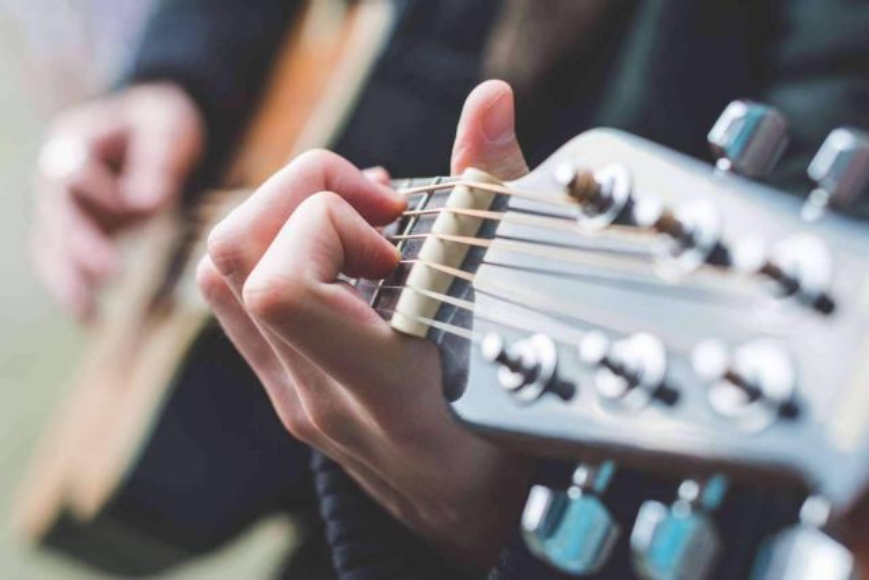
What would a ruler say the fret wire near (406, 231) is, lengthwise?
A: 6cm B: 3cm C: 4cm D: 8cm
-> C
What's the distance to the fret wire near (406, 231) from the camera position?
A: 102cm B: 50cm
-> B
